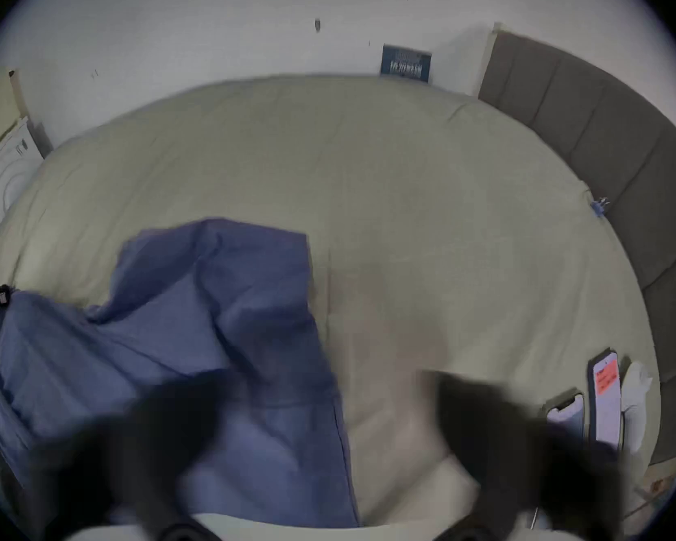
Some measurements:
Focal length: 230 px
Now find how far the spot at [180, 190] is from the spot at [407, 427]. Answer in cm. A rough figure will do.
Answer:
Straight line: 27 centimetres.
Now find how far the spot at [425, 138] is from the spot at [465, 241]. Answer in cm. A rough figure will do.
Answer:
Straight line: 16 centimetres.
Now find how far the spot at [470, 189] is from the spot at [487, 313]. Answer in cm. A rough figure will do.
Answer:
Straight line: 13 centimetres.
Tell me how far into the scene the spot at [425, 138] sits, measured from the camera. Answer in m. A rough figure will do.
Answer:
The spot at [425, 138] sits about 0.24 metres away.
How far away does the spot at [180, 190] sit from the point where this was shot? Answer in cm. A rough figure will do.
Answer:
Maybe 19 centimetres.
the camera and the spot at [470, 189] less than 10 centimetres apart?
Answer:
nope
